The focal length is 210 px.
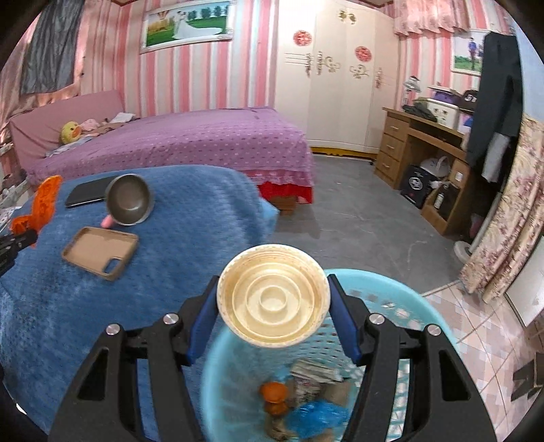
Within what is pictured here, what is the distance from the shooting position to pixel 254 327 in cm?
9.4

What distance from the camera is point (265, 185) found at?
1.055 meters

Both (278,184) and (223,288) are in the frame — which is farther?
(278,184)

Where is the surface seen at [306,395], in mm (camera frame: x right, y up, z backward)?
(56, -282, -253)

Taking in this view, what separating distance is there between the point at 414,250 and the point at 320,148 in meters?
1.721

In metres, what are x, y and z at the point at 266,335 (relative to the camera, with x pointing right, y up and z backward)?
(-0.003, -0.054, -0.092)

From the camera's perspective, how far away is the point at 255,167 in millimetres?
993

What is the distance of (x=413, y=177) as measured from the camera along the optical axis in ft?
4.900

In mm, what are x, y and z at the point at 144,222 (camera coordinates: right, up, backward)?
(-191, 1, -271)

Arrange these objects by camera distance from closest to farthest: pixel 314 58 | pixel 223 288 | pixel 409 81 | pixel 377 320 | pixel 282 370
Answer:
pixel 377 320
pixel 223 288
pixel 282 370
pixel 409 81
pixel 314 58

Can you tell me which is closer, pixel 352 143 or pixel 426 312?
pixel 426 312

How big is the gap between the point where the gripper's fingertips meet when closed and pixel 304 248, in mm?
906

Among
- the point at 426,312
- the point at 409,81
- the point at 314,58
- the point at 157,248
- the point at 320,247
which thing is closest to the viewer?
the point at 426,312

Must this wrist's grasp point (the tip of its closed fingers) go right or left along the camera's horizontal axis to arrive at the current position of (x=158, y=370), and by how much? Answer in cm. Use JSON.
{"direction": "left", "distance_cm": 3.6}

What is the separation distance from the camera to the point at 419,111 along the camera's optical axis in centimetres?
133.9

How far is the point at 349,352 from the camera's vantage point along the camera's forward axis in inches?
2.66

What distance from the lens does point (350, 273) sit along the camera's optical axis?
223mm

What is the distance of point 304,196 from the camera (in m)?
1.085

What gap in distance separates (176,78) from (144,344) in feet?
10.308

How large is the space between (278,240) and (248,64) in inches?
97.40

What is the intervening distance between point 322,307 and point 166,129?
1.383 m

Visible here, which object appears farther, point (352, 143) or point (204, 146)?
point (352, 143)

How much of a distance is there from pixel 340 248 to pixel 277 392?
0.855 metres

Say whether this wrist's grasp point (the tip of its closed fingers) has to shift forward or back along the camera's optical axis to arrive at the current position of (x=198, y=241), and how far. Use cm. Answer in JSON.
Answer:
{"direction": "forward", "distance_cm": 12.5}

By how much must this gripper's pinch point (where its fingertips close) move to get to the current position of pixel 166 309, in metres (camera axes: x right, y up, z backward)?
(-0.104, -0.047, -0.041)

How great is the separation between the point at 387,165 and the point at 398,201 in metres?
0.471

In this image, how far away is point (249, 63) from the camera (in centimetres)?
216.4
